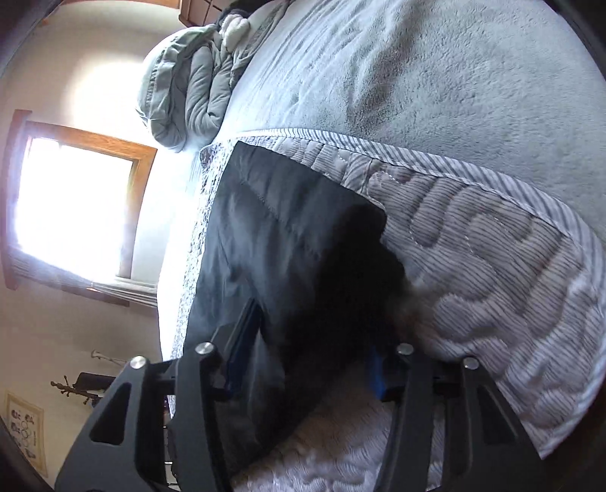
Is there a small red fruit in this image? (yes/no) No.
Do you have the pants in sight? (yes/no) Yes.
